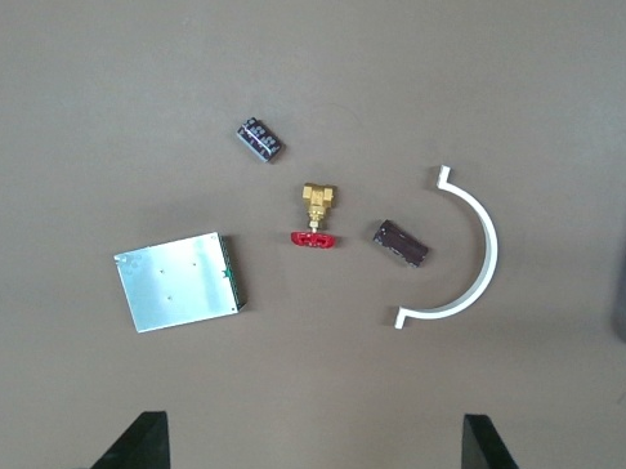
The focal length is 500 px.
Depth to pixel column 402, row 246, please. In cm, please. Pixel column 402, row 246 sits about 57.2cm away.
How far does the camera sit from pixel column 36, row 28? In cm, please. It's 61.8cm away.
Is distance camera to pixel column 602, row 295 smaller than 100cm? Yes
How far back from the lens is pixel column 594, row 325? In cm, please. The camera is 58.1cm from pixel column 594, row 325.
